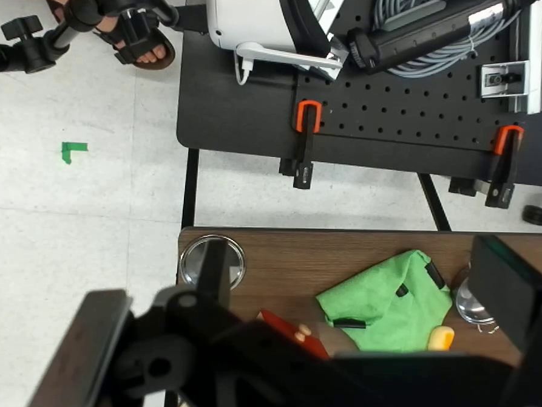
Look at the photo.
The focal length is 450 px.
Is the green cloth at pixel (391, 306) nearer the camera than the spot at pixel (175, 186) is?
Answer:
Yes
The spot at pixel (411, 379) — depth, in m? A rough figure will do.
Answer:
0.09 metres
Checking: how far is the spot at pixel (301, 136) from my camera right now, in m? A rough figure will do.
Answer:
0.58 metres
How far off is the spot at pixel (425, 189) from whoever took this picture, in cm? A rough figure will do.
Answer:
118 centimetres
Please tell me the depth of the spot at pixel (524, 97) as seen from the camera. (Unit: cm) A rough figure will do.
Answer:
55 centimetres
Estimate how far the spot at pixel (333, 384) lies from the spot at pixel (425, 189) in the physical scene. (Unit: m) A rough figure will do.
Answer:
1.17 metres
